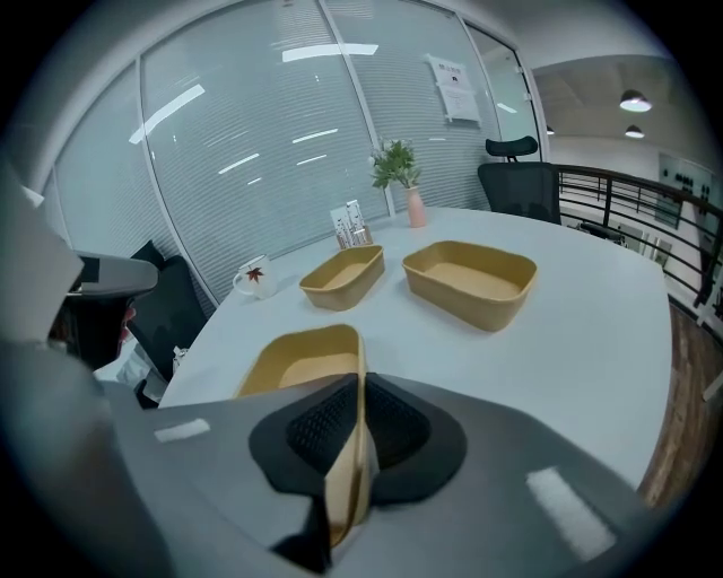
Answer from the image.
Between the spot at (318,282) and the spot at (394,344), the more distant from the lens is the spot at (318,282).
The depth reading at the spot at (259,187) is 25.2 inches.
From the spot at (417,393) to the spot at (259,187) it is 35.7 inches.
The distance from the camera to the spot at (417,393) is 3.1 inches.
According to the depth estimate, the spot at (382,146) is 17.2 inches from the camera.
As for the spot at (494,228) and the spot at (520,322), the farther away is the spot at (494,228).
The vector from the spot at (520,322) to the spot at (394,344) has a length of 5.8 inches.
